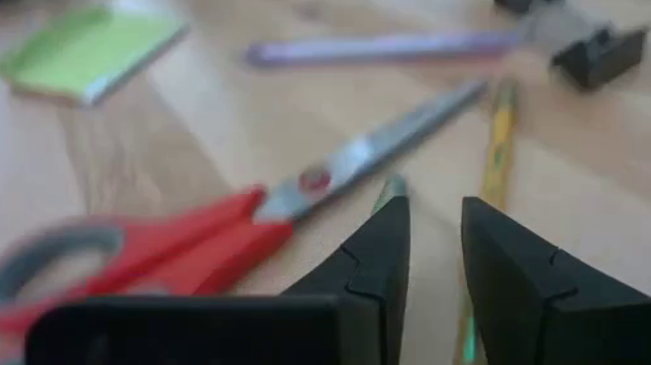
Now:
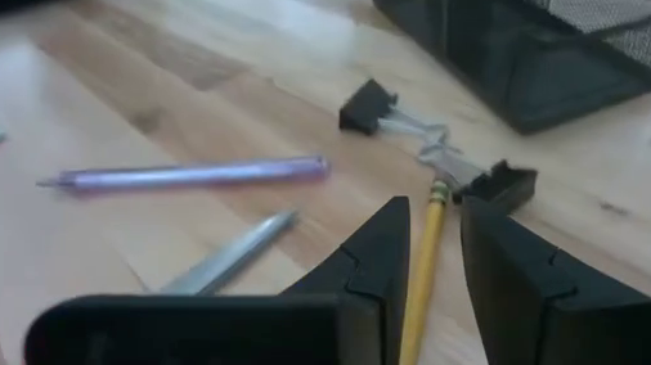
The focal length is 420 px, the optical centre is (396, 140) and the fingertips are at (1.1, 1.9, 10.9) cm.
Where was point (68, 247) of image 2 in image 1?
[268, 107]
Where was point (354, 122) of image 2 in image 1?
out of view
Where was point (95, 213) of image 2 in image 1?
[286, 82]
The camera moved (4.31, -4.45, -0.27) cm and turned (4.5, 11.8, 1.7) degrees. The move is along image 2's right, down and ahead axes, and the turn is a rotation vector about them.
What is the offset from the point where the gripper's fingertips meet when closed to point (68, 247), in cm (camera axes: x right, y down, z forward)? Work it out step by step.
Match in image 1: (268, 107)
Lens distortion: small
With the camera's turn undone = (268, 107) rotated by (-4.5, -11.8, -1.7) degrees = (166, 144)
Disparity in y = 144 - 247 = -103 px
Pixels from centre = 144 - 140 = 4 px
Depth = (focal length · move down - pixels from centre · move ahead) / disparity = (420 · (-4.45) - 4 · (-0.27)) / (-103) = (-1869 - (-1.08)) / (-103) = -1867.92 / (-103) = 18.1 cm
Right of the camera ≈ -14.3 cm
Down from the camera ≈ 4.7 cm
From the fingertips = (right, down, depth) - fingertips = (-14.3, 4.7, 18.1) - (1.1, 1.9, 10.9) = (-15.4, 2.8, 7.2) cm
If I closed now, would that point be between the fingertips? no
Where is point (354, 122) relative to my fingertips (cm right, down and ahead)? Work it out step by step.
Match in image 1: out of view, so can't triangulate
Estimated depth ≈ 22.5 cm
Right of the camera = (x - centre x) · depth / focal length = (354 - 396) · 22.5 / 420 = -2.2 cm
Down from the camera = (y - centre y) · depth / focal length = (122 - 140) · 22.5 / 420 = -1.0 cm
From the fingertips = (right, down, depth) - fingertips = (-2.2, -1.0, 22.5) - (1.1, 1.9, 10.9) = (-3.3, -2.9, 11.6) cm
If I closed now, would that point be between the fingertips? no
